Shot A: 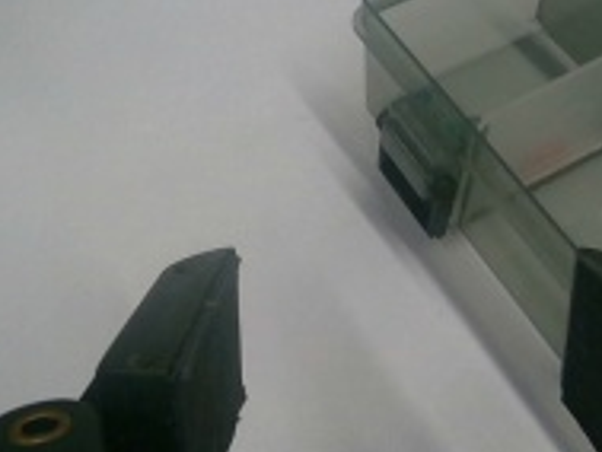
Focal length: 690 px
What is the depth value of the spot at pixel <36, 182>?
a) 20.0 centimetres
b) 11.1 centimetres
a
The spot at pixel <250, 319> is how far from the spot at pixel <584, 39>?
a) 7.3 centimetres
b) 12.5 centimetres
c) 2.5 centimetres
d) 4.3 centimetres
b
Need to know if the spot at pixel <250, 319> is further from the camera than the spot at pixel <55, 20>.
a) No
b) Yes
a
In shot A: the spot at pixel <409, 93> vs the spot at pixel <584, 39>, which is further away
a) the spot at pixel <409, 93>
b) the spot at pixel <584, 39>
b
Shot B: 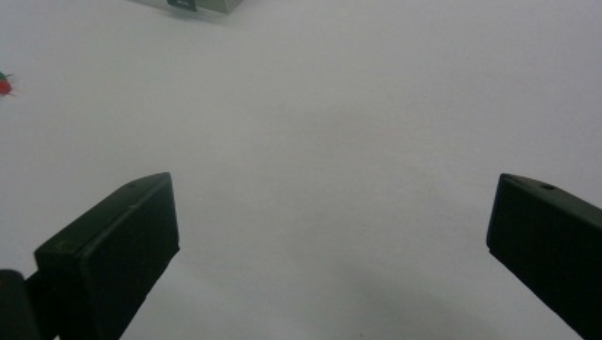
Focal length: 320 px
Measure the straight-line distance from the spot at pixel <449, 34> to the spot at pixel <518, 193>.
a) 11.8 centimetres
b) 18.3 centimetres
b
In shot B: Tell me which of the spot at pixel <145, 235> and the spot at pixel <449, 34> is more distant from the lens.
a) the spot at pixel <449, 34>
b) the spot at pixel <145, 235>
a
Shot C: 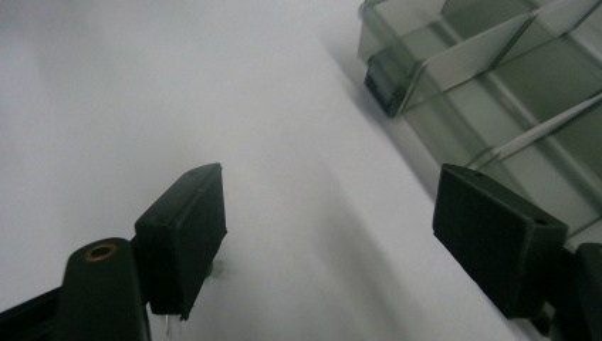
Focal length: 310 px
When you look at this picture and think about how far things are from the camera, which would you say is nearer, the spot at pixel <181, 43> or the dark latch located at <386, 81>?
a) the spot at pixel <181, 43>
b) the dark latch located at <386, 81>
b
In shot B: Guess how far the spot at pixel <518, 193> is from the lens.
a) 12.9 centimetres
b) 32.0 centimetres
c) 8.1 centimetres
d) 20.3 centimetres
c
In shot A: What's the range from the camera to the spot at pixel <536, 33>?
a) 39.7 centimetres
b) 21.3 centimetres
b
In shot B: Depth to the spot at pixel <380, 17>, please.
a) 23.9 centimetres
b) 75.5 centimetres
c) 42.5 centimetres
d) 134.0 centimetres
a
